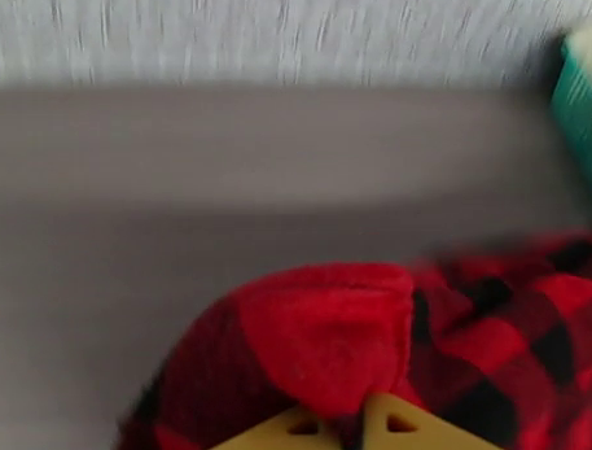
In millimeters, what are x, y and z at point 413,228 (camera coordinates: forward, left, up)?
(558, -122, -5)

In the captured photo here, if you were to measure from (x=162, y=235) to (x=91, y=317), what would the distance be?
101 millimetres

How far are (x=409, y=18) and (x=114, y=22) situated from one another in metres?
0.34

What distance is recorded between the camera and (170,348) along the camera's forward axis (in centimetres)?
41.5

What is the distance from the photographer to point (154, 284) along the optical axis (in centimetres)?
44.0

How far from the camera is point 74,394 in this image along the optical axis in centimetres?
36.9

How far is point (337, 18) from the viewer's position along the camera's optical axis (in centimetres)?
57.1

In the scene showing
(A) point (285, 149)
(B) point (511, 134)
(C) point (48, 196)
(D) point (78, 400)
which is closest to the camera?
(D) point (78, 400)

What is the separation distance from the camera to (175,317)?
43.1 centimetres

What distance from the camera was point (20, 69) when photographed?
499 millimetres

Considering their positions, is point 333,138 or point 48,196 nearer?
point 48,196

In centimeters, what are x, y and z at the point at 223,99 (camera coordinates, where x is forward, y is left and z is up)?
(57.5, 7.9, 13.4)

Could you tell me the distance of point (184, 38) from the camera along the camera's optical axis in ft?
1.76

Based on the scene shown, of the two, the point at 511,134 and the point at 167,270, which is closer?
the point at 167,270

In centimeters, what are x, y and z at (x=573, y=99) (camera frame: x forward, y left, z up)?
(69.6, -39.9, 17.4)

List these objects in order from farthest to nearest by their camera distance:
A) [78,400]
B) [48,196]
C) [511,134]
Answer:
[511,134], [48,196], [78,400]

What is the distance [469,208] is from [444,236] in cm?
6.0

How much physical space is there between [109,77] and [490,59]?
504mm

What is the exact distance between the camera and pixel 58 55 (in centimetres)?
50.3

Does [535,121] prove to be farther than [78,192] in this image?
Yes

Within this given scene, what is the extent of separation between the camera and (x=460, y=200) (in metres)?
0.60

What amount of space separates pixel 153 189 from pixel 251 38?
0.20 meters

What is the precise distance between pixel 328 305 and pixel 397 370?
0.02 m
